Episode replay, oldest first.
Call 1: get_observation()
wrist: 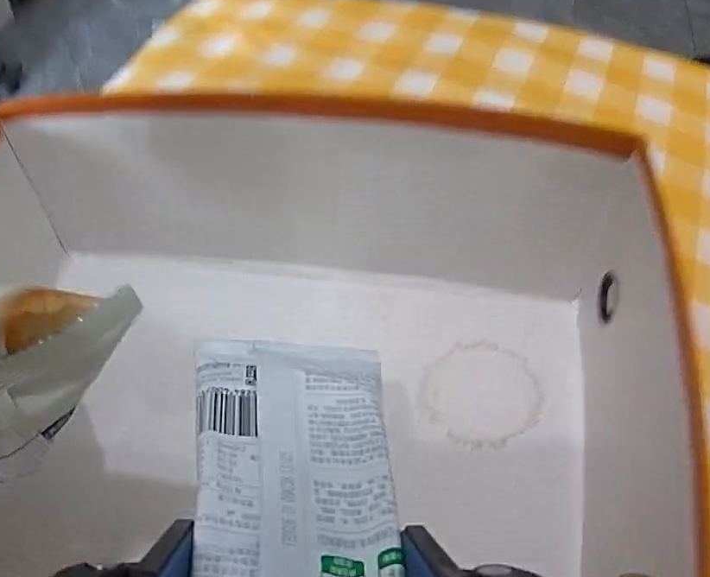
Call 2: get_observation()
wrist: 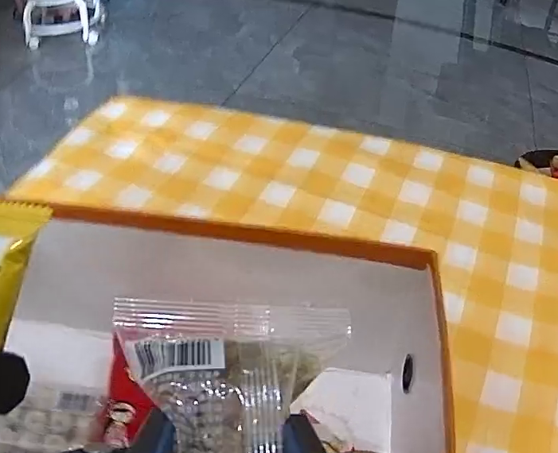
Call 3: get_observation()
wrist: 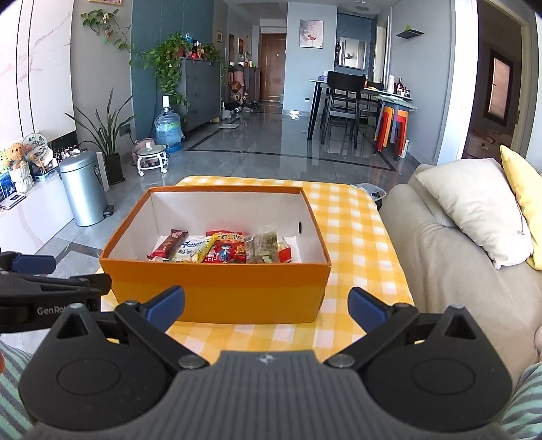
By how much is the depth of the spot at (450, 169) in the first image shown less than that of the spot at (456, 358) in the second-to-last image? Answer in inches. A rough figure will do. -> 5 in
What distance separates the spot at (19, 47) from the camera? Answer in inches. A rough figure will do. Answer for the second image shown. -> 69 in
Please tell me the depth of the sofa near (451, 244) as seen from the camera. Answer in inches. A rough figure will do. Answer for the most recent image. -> 21 in
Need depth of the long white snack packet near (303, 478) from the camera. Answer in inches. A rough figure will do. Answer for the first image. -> 6 in
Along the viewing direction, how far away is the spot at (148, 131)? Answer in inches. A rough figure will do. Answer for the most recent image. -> 91 in
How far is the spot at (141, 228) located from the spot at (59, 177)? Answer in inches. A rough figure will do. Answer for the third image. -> 50 in
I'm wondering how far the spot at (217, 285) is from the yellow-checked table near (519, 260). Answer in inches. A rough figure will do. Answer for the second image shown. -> 11 in
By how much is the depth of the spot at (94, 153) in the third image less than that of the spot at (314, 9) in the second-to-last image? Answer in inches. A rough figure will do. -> 38 in
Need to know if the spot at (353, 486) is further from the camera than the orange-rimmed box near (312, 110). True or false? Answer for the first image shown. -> False
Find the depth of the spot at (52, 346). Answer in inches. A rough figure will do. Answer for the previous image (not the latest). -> 15 in
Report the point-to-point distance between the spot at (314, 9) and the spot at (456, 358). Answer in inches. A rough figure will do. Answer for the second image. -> 75 in
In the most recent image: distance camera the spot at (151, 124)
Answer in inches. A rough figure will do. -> 92 in
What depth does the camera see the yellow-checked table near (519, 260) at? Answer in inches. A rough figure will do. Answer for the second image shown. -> 19 in
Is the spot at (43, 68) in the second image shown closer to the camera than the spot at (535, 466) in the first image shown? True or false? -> False
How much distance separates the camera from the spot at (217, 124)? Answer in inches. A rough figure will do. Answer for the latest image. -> 136 in
